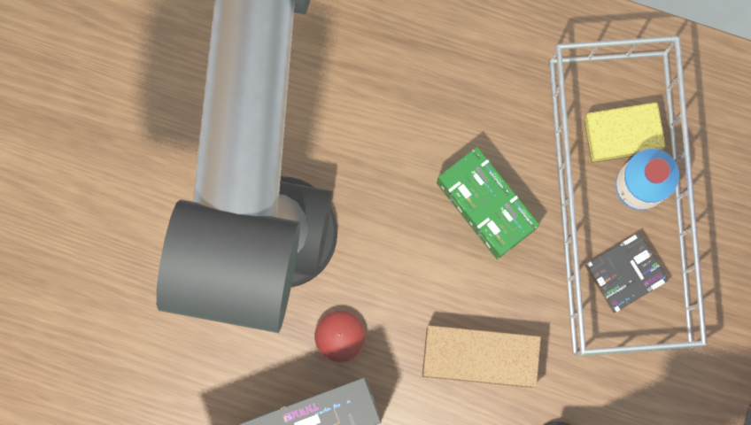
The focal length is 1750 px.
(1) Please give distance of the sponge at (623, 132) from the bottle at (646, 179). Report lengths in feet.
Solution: 0.4
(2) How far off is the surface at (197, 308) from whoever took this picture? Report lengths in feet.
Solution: 5.4
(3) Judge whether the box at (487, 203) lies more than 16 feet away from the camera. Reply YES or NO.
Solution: NO
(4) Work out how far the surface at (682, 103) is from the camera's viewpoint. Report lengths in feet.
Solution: 7.2
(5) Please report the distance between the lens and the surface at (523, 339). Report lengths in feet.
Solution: 7.2
